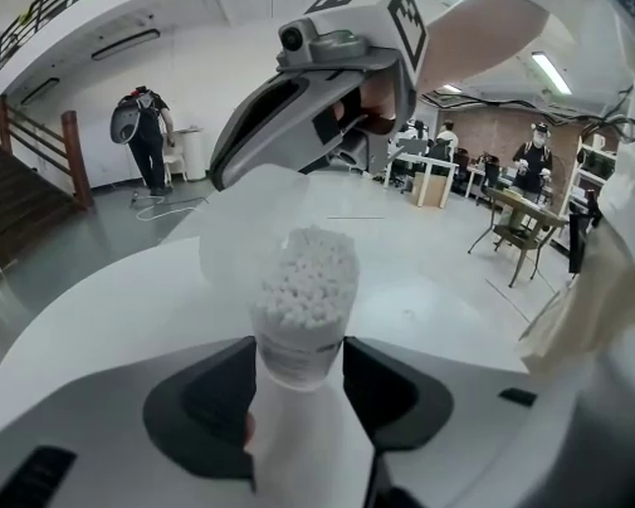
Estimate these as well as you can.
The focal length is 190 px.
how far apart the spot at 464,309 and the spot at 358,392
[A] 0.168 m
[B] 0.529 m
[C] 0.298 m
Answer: [A] 0.168 m
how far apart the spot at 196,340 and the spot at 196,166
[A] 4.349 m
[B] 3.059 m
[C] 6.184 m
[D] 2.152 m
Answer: [B] 3.059 m
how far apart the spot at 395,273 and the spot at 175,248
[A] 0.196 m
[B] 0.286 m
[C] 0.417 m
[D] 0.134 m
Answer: [B] 0.286 m
